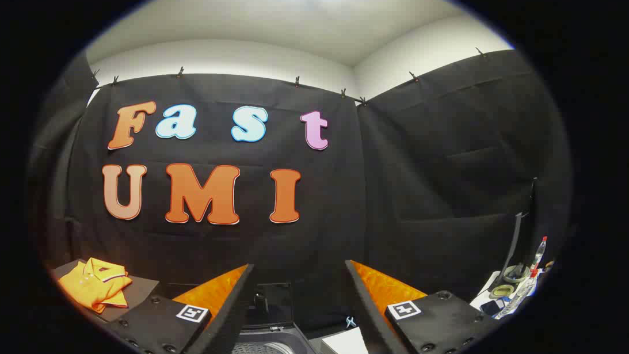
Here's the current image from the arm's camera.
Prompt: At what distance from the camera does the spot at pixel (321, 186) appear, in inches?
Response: ~42.1 in

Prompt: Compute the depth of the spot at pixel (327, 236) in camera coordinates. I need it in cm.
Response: ~102.6 cm

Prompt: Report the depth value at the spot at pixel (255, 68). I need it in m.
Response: ~1.621 m

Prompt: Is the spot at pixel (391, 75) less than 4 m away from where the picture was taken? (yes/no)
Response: yes

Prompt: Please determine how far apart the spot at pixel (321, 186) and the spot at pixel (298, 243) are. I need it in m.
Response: ~0.385 m

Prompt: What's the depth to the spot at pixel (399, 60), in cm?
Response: ~149.3 cm

